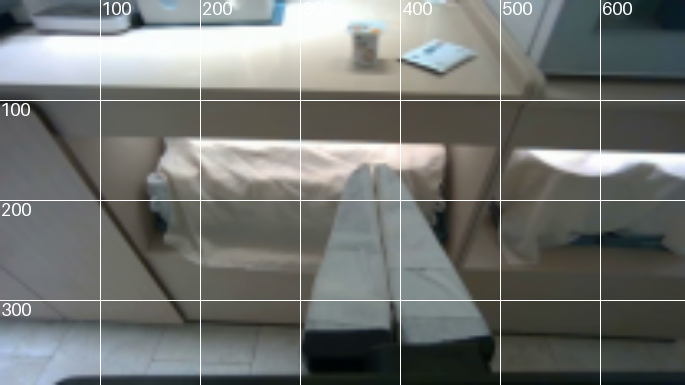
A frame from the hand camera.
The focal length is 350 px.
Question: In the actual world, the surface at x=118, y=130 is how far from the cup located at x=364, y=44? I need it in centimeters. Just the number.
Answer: 46.2

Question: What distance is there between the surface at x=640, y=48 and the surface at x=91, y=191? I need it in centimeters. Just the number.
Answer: 103.4

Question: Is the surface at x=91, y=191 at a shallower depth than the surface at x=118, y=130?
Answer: No.

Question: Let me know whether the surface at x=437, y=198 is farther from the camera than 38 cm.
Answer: Yes.

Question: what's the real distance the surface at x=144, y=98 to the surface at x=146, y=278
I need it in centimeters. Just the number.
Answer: 59.1

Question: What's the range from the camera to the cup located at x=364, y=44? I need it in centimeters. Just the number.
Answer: 58.5

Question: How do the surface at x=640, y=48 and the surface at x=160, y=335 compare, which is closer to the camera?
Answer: surface at x=640, y=48

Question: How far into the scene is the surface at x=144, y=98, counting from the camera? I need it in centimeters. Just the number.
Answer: 57.3

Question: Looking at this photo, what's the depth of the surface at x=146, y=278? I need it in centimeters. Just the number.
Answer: 96.2

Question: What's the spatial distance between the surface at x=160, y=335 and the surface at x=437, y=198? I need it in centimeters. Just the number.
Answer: 101.6

